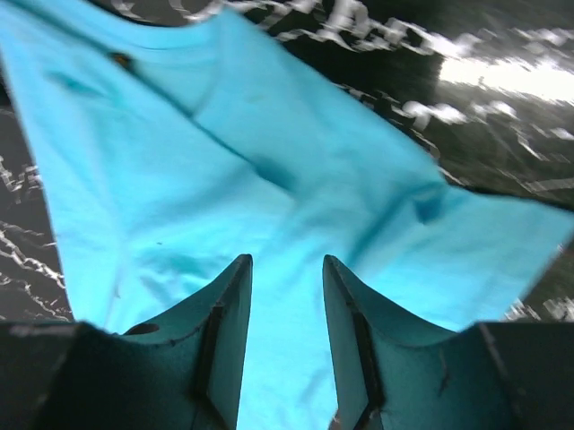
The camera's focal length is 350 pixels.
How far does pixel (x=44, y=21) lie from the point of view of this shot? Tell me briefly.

Approximately 22.7cm.

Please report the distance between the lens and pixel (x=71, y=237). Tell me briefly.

I'd say 32.2cm.

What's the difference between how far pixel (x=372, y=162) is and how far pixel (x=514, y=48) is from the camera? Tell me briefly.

Just about 4.1cm.

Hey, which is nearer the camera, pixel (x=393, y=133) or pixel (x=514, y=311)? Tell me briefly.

Should be pixel (x=393, y=133).

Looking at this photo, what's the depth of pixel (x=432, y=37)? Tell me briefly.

The camera is 17.5cm from pixel (x=432, y=37).

